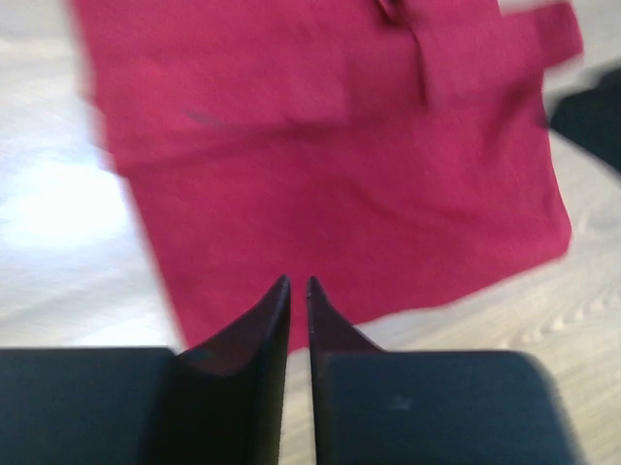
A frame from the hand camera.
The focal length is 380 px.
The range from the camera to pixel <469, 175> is 251 millimetres.
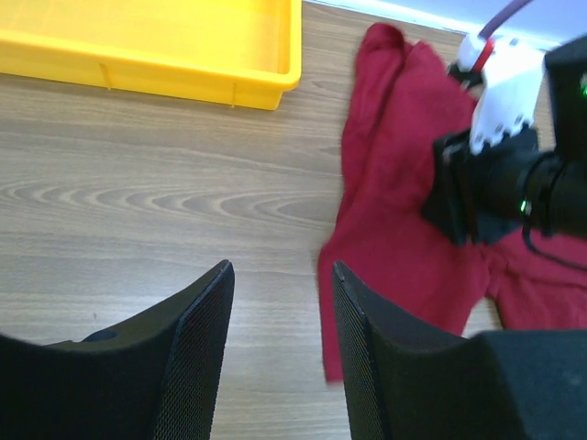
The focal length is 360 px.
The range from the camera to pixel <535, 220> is 244 millimetres.
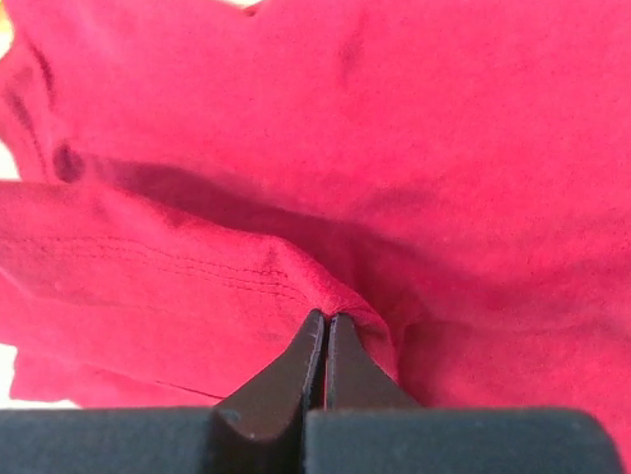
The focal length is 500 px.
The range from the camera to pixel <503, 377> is 168 millimetres.
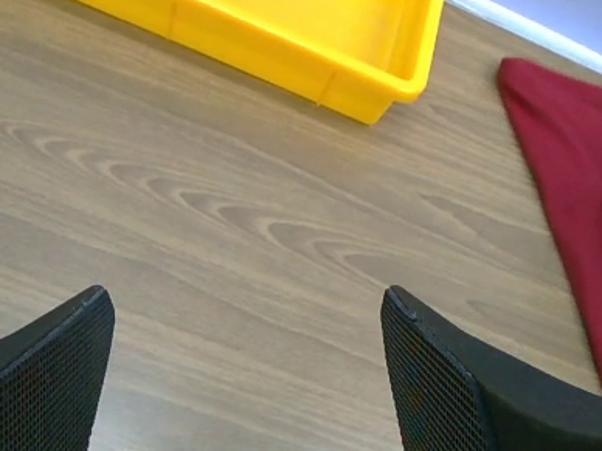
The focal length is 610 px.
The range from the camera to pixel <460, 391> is 92 millimetres.
